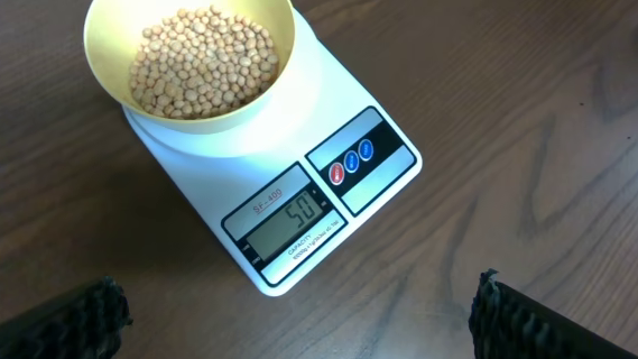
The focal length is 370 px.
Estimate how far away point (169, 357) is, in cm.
22.6
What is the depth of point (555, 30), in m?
0.348
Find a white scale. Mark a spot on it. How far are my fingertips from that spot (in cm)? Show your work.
Where the fingertips would meet: pixel (299, 302), depth ≈ 9.5 cm
White scale: pixel (285, 178), depth ≈ 25.0 cm
Forward = object depth − fingertip depth = 25.0 − 9.5 = 15.5 cm
Right of the fingertips ≈ -1.1 cm
Down from the fingertips ≈ -3.0 cm
Distance = √(forward² + right² + down²) = √(15.5² + (-1.1)² + (-3.0)²) = 15.8 cm
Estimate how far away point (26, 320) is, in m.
0.067
